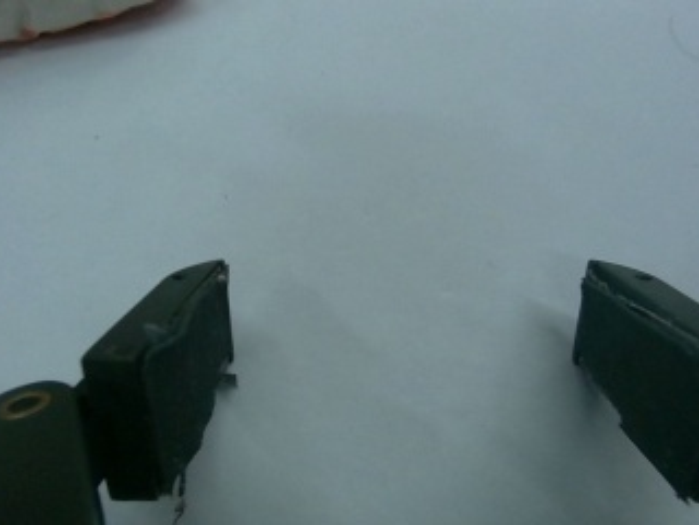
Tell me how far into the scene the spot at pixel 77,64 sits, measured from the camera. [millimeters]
154 mm
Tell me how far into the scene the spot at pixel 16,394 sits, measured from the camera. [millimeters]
64 mm
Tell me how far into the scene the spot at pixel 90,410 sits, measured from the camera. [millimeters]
63 mm
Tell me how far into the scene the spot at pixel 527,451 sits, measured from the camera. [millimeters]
98 mm
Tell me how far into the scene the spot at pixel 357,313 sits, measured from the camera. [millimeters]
113 mm
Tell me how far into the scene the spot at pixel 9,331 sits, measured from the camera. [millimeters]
112 mm
